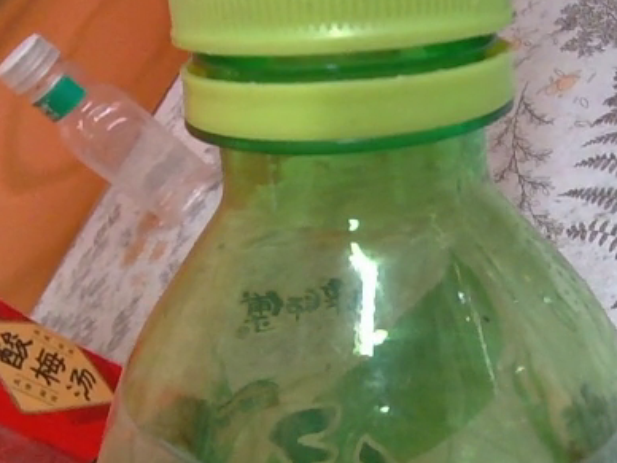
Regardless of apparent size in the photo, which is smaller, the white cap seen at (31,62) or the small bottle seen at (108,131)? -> the white cap
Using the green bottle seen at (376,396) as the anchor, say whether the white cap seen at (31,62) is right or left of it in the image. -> left
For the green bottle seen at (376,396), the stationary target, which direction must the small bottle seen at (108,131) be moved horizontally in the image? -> right
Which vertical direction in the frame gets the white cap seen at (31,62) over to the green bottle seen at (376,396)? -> down
